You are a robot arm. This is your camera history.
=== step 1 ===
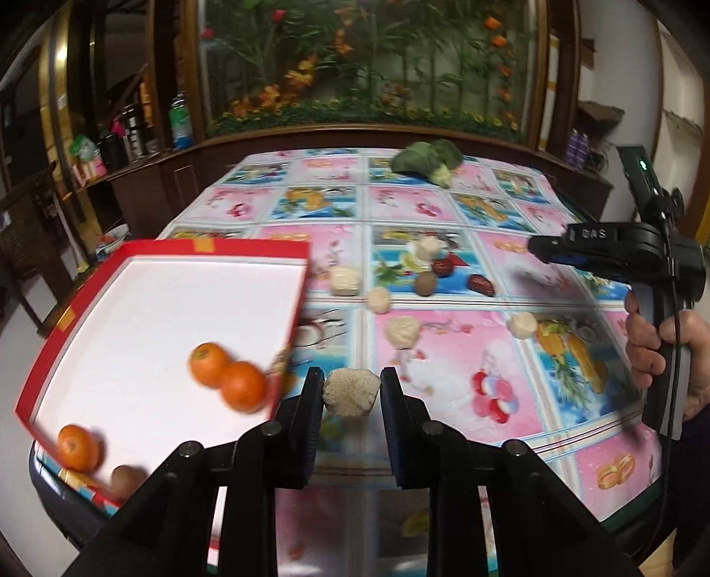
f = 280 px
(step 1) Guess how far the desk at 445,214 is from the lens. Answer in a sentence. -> The depth is 38.5 centimeters.
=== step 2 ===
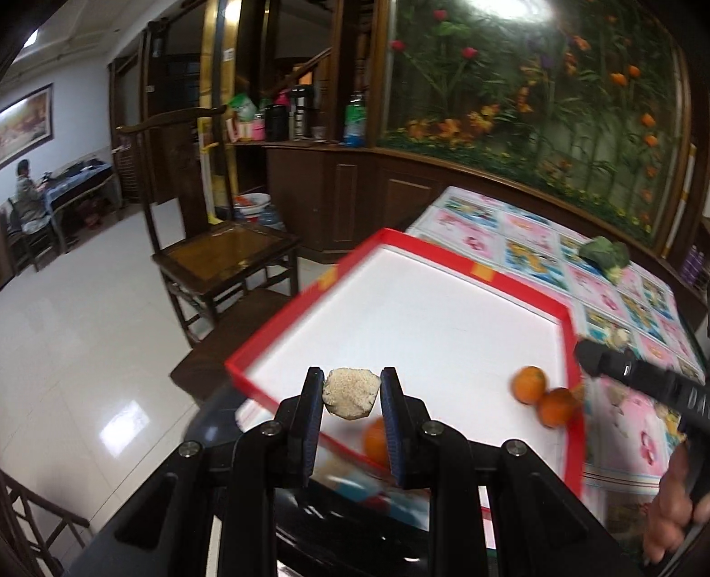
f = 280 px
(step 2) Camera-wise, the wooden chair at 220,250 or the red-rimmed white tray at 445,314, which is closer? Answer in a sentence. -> That's the red-rimmed white tray.
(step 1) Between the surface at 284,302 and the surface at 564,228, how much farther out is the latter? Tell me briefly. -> Estimated 16.1 centimeters.
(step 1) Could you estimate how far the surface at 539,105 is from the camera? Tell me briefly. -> Roughly 98.3 centimeters from the viewpoint.
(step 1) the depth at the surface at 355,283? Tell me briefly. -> Maybe 24.0 centimeters.
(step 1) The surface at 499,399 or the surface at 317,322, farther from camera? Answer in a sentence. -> The surface at 317,322 is the farther one.
